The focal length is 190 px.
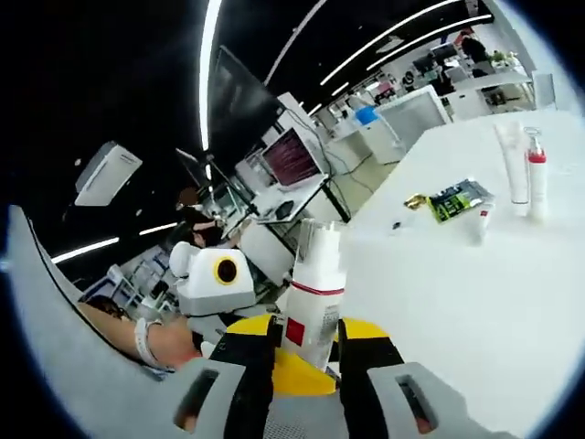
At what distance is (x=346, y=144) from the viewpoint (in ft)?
11.48

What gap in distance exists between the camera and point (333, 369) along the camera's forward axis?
0.26 meters

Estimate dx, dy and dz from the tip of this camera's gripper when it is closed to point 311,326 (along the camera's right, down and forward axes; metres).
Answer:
(-0.008, -0.001, -0.029)

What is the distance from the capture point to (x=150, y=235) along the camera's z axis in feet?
13.81

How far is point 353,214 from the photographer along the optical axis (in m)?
2.36

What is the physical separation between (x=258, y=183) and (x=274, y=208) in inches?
180.07

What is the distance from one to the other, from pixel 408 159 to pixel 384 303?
0.66m

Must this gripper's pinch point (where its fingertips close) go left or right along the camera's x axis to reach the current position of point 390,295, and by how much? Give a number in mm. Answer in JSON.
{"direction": "right", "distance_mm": 144}

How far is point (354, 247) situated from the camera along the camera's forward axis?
50.6cm

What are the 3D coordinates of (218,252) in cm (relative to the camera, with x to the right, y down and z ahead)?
(-8.1, 2.2, 16.8)

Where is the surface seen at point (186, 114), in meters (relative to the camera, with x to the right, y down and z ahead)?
(-1.943, -1.890, 2.323)

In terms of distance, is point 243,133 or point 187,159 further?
point 187,159

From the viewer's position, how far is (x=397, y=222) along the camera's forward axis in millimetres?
454

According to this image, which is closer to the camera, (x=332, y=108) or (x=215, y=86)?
(x=215, y=86)

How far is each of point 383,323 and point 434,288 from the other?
104 mm

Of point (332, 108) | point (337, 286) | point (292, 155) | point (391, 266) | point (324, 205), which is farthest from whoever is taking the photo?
point (332, 108)

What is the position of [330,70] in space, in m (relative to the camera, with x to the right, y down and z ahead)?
(0.701, -4.374, 3.965)

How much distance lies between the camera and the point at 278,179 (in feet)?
3.24

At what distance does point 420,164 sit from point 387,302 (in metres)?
0.56

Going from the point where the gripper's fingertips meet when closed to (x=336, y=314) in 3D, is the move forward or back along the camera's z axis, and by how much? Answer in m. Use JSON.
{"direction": "back", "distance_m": 0.025}

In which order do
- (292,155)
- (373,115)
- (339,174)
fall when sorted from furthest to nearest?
(339,174) → (373,115) → (292,155)

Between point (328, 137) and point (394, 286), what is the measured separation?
4.06 m

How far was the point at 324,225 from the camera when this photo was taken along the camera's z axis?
0.333ft

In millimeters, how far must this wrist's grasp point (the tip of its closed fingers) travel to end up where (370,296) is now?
254

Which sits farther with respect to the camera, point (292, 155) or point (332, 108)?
point (332, 108)

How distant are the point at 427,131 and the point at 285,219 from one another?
924 mm

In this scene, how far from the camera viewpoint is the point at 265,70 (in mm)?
2760
